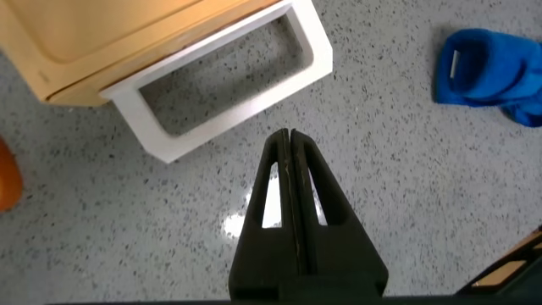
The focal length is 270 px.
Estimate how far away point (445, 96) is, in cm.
25.9
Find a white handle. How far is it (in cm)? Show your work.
Pixel: (166, 146)
Endpoints: (131, 129), (323, 30)
Size in pixels = √((323 - 131)² + (129 - 30)²) = 216 px
True size ≈ 14.4 cm
Distance from the camera = focal length × true size / size in pixels = 270 × 14.4 / 216 = 18.0 cm
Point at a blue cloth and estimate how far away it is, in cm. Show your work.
Pixel: (497, 76)
Endpoints: (487, 106), (503, 33)
Size in pixels = √((503 - 487)² + (106 - 33)²) = 75 px
True size ≈ 6.2 cm
Distance from the camera = focal length × true size / size in pixels = 270 × 6.2 / 75 = 22.3 cm
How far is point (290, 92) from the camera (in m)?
0.191
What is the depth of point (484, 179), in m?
0.297
